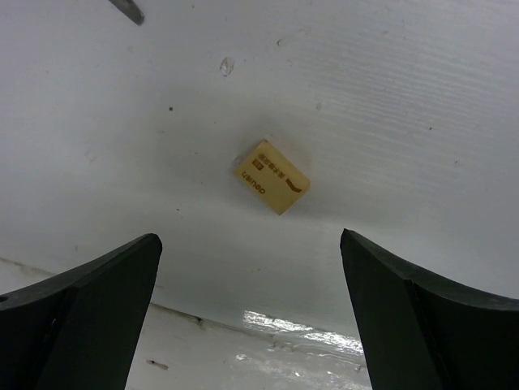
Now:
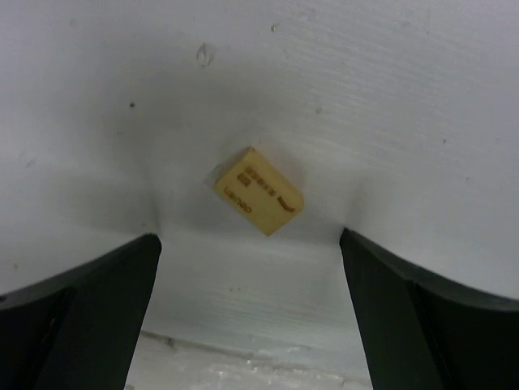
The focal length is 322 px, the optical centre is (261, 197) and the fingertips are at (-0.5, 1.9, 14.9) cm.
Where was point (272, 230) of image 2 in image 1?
[283, 209]
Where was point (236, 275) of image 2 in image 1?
[255, 255]
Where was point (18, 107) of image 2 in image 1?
[86, 116]
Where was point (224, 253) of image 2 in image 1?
[244, 234]
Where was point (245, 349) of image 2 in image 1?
[265, 331]
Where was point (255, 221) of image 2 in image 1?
[268, 201]
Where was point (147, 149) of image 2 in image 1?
[181, 144]
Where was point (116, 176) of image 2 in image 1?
[157, 167]
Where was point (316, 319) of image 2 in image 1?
[328, 300]
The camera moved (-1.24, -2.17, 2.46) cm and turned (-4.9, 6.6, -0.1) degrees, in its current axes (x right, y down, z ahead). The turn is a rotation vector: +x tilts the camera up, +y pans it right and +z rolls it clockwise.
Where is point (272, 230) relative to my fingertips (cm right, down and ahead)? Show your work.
Match in image 1: (283, 209)
Lens distortion: small
With the camera's turn undone = (283, 209) rotated by (4.9, -6.6, 0.1) degrees = (246, 181)
Disparity in y = 181 - 230 = -49 px
Pixels from centre = 181 - 197 = -16 px
Depth = (focal length * move down - pixels from centre * move ahead) / disparity = (322 * (-2.17) - (-16) * 2.46) / (-49) = (-698.74 - (-39.36)) / (-49) = -659.38 / (-49) = 13.5 cm
Right of the camera = (x - centre x) * depth / focal length = (272 - 261) * 13.5 / 322 = 0.5 cm
Down from the camera = (y - centre y) * depth / focal length = (230 - 197) * 13.5 / 322 = 1.4 cm
From the fingertips = (right, down, depth) - fingertips = (0.5, 1.4, 13.5) - (-0.5, 1.9, 14.9) = (1.0, -0.5, -1.4) cm
Is that point where the fingertips would close? maybe
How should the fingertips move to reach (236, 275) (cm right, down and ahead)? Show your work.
Match in image 1: (255, 255)
Lens distortion: small
With the camera's turn undone = (255, 255) rotated by (4.9, -6.6, 0.1) degrees = (218, 227)
Disparity in y = 227 - 275 = -48 px
Pixels from centre = 227 - 197 = 30 px
Depth = (focal length * move down - pixels from centre * move ahead) / disparity = (322 * (-2.17) - 30 * 2.46) / (-48) = (-698.74 - 73.8) / (-48) = -772.54 / (-48) = 16.1 cm
Right of the camera = (x - centre x) * depth / focal length = (236 - 261) * 16.1 / 322 = -1.3 cm
Down from the camera = (y - centre y) * depth / focal length = (275 - 197) * 16.1 / 322 = 3.9 cm
From the fingertips = (right, down, depth) - fingertips = (-1.3, 3.9, 16.1) - (-0.5, 1.9, 14.9) = (-0.8, 2.0, 1.2) cm
Is that point where the fingertips would close? no
